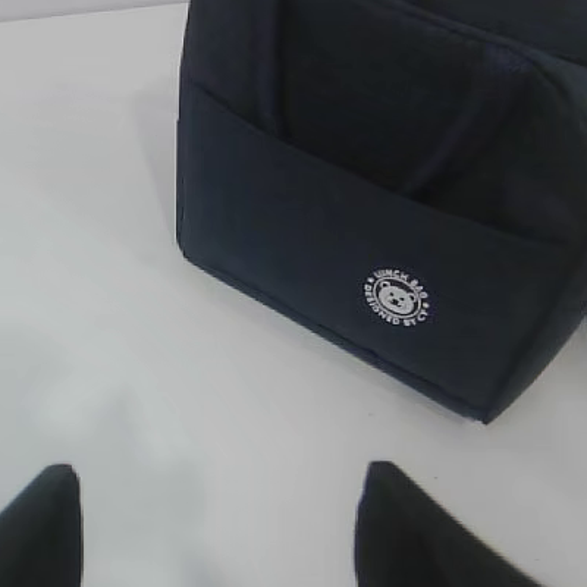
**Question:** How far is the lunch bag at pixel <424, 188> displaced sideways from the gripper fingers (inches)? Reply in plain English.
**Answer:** The left-right offset of the lunch bag at pixel <424, 188> with respect to the end effector is 3.5 inches to the right.

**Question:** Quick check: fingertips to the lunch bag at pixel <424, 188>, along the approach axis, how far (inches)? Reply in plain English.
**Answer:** Depth-wise, along the approach, the lunch bag at pixel <424, 188> lies in front of the fingers by 8.0 inches.

